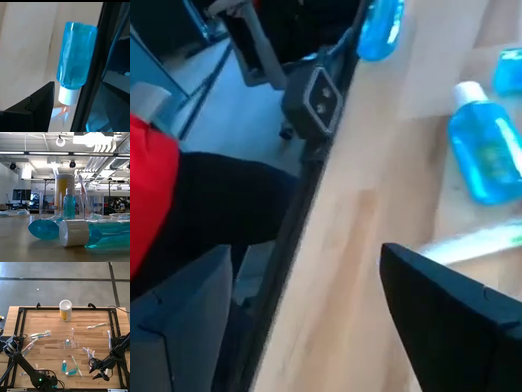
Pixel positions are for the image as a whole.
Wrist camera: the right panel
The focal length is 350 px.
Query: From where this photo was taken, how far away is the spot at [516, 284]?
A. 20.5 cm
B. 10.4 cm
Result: A.
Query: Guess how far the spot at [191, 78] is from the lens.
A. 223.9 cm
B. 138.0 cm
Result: A.
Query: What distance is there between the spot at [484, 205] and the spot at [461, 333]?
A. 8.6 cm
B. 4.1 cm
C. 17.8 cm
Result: C.
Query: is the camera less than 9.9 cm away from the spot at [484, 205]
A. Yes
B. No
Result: B.
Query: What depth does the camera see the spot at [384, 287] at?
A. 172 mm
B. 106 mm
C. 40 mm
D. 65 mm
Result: B.
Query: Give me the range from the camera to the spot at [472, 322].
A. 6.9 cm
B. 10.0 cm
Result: A.
